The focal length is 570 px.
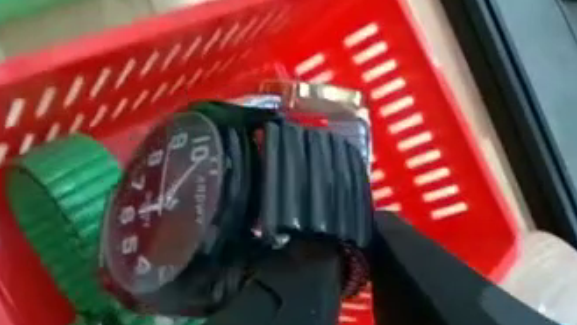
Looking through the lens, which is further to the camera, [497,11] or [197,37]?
[497,11]

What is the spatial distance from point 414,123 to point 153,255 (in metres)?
0.129

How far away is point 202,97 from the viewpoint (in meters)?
0.202

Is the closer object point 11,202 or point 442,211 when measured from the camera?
point 11,202

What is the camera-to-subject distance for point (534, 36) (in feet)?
7.177

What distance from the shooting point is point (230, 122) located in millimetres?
100

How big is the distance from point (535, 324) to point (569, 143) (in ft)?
7.656

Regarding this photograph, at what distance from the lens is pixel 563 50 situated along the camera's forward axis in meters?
2.317

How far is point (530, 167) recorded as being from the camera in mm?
307

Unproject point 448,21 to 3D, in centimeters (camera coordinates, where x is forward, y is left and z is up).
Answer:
(30.9, -8.8, 7.7)

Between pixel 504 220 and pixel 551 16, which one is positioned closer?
pixel 504 220

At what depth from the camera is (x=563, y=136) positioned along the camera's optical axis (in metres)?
2.139

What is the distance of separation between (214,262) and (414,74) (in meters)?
0.127

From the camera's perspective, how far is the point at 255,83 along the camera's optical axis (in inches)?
8.46

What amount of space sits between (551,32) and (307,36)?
2.393 metres

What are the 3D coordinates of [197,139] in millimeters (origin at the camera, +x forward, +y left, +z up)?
(99, 16, 4)

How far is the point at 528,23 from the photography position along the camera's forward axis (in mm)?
2192

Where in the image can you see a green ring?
(64, 204)

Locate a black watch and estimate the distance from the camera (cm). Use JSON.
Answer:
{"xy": [214, 204], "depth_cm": 9.1}
